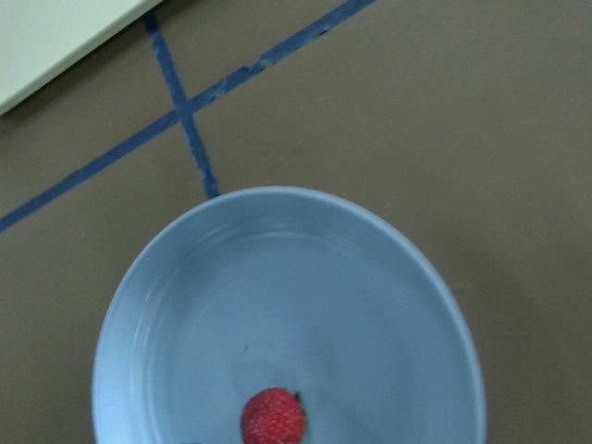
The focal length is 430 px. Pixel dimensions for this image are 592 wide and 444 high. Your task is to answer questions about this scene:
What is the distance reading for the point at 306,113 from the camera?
9.67 inches

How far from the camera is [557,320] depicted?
19.1 centimetres

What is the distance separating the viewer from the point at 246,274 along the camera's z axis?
23.9cm

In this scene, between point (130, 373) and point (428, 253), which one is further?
point (130, 373)

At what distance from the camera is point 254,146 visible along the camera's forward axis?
254 millimetres

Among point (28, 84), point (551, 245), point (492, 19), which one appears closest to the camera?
point (551, 245)

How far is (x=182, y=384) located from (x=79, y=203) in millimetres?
143

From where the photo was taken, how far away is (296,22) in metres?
0.255

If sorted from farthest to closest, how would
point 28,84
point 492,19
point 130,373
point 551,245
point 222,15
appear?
point 28,84, point 222,15, point 130,373, point 492,19, point 551,245

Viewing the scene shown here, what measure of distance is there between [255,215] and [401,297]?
8.6 cm

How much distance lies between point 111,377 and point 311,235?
14.0 centimetres

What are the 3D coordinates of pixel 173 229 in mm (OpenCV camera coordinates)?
(-67, 5, 233)

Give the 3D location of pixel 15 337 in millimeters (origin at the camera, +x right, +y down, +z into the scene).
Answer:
(-197, 81, 298)

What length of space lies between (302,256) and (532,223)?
0.113 meters

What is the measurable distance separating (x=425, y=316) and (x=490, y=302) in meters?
0.032

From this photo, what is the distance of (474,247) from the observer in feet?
0.676

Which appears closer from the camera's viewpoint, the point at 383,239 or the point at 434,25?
the point at 383,239

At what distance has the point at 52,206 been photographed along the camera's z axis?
0.301m

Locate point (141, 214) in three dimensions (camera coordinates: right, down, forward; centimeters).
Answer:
(-10.0, -0.4, 27.5)

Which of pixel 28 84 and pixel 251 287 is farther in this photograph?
pixel 28 84

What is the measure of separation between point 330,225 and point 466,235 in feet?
0.217

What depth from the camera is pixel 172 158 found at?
0.273 m

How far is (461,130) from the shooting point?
21.6 centimetres
